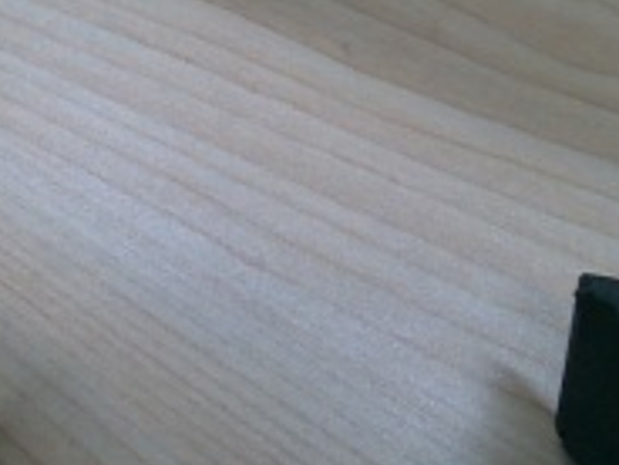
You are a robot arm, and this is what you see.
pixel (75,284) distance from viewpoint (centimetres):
10.7
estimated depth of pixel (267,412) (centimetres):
10.1
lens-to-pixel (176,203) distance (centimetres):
11.7
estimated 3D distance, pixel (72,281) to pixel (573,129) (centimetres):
8.9
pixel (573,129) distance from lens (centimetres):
13.4
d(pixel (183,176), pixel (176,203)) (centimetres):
0.5
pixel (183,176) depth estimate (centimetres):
12.0
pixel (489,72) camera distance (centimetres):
13.9
